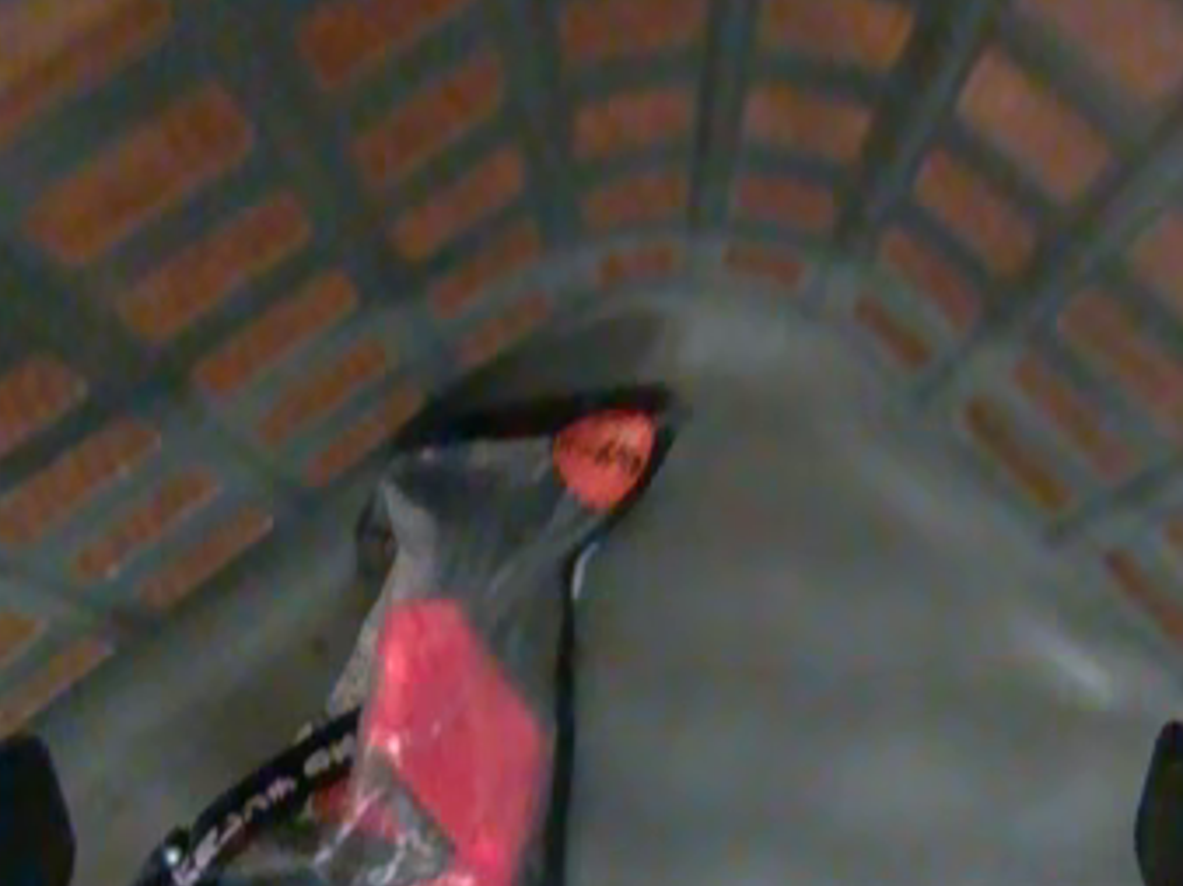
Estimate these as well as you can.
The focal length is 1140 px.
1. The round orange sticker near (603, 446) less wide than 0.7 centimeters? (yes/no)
no
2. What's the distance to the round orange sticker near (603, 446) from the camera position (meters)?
0.202 meters
